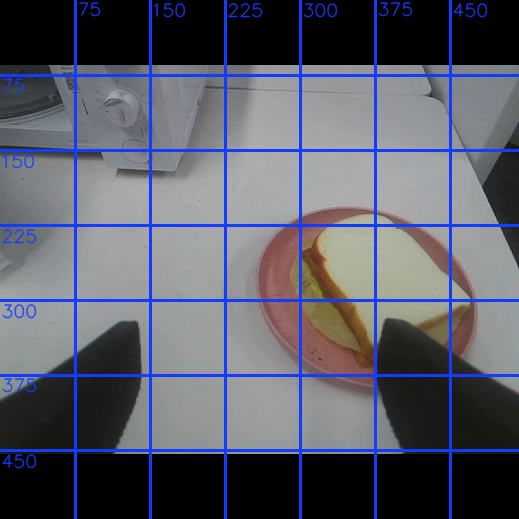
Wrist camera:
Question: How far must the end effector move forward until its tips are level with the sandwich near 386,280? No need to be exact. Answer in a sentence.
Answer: To be level with the sandwich near 386,280, the gripper must still advance 231 millimeters.

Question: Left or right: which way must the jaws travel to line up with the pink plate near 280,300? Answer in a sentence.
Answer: To grasp the pink plate near 280,300, the jaws have to slide right.

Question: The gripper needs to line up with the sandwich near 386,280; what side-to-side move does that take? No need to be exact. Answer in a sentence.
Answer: The side-to-side move that centers the gripper on the sandwich near 386,280 is 121 millimeters to the right.

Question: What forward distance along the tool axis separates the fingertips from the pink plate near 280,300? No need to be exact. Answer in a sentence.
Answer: Along the gripper's pointing direction, the pink plate near 280,300 lies ahead of the fingertips by 262 millimeters.

